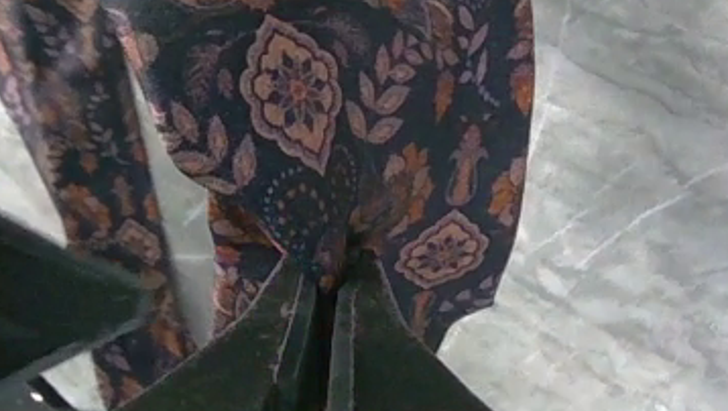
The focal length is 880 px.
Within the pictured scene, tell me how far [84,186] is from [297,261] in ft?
0.638

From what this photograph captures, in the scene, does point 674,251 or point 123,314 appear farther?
point 123,314

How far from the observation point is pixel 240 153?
0.124 m

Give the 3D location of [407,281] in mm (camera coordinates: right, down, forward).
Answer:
(7, 13, 152)

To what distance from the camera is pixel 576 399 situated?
245 millimetres

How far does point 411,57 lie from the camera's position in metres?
0.144

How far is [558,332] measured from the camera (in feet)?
0.789

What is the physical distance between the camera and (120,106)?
11.48 inches

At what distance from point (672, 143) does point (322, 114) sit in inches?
4.32

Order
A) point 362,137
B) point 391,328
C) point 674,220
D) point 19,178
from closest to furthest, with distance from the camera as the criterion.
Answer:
point 391,328
point 362,137
point 674,220
point 19,178

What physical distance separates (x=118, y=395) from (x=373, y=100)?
22.8 cm

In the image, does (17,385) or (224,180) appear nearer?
(224,180)

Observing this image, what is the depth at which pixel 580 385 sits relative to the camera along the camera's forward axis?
24.3cm

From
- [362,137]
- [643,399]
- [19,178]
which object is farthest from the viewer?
[19,178]

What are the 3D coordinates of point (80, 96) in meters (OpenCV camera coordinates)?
(-0.095, -0.037, 0.293)

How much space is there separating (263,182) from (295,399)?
4.4cm

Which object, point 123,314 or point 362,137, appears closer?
point 362,137

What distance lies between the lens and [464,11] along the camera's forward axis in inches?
6.10

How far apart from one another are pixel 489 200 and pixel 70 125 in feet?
0.600

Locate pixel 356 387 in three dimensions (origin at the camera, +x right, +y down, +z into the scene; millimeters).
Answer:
(-1, 18, 88)

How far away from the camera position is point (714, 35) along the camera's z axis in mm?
193

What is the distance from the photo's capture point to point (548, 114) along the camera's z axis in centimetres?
22.0
